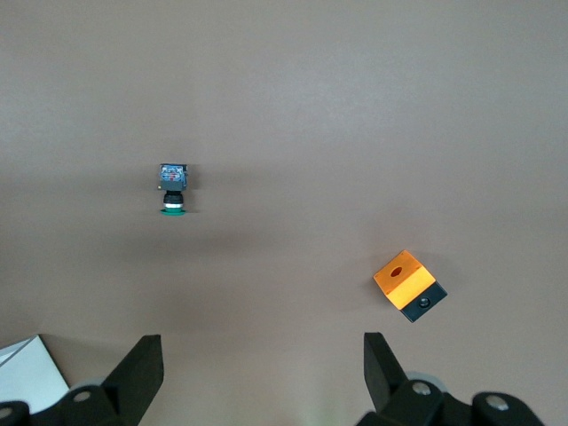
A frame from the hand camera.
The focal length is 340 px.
If the arms must not cross, with one working from the image's left and the other from its right, which object goes to the right arm, the orange block at (407, 282) or the button at (173, 187)? Answer in JSON. Answer: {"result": "the orange block"}
If this photo were flipped top-to-bottom, would the button at (173, 187) appear to the left or right of the orange block at (407, 282)? Answer in JSON. Answer: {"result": "left"}
